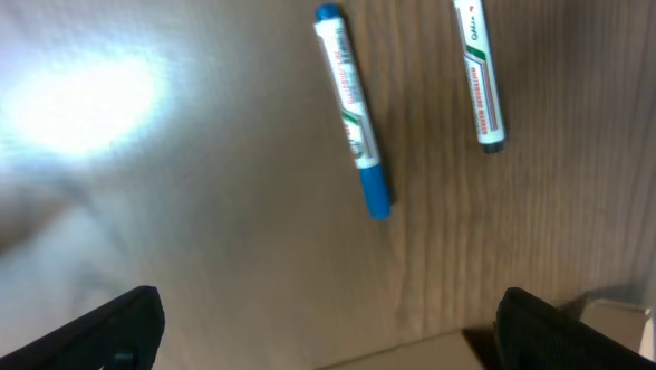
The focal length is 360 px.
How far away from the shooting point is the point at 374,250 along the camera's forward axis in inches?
10.78

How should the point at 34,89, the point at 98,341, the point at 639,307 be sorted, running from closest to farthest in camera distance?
the point at 98,341
the point at 34,89
the point at 639,307

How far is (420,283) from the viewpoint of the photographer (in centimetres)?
28.6

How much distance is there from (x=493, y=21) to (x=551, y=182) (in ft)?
0.41

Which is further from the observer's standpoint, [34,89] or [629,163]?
[629,163]

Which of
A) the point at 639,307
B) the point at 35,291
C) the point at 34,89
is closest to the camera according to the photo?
the point at 34,89

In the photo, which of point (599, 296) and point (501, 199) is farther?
point (599, 296)

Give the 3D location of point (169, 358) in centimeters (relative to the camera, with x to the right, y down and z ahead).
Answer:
(-12.8, 14.0, 29.2)

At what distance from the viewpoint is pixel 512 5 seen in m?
0.22

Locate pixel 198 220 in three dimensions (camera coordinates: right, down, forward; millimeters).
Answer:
(-92, 25, 255)

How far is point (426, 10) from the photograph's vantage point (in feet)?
0.73

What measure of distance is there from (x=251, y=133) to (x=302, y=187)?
0.05 metres

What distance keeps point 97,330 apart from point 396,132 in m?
0.21

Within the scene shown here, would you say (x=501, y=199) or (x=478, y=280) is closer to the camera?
(x=501, y=199)

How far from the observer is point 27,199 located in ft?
0.79

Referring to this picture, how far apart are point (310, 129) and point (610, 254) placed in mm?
262

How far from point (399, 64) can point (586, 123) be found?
0.466 ft

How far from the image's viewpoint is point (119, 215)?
0.818 feet

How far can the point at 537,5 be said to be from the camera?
8.85 inches

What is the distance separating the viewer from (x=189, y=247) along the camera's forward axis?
0.26 m

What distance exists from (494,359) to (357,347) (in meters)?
0.12

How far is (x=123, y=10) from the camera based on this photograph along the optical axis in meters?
0.21

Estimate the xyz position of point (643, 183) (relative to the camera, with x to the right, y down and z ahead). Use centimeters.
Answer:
(23.9, -0.1, 27.3)
